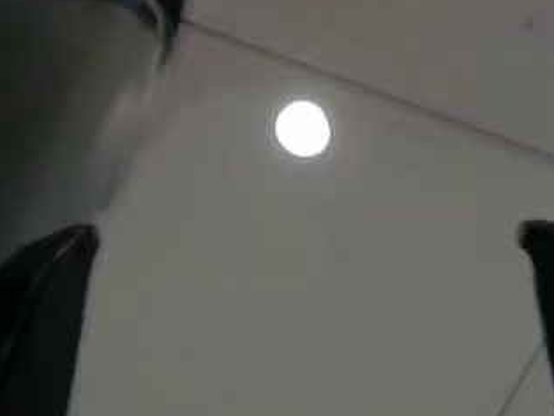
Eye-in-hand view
* **which farther pixel (246, 143) or pixel (71, 314):** Pixel (246, 143).
* **which farther pixel (394, 228) or pixel (233, 50):** Pixel (394, 228).
* **pixel (493, 110) distance from viewpoint:** 0.620m.
* **pixel (521, 159) depth (from camera):** 0.643m.
* **pixel (424, 83) camera distance:** 0.604m.
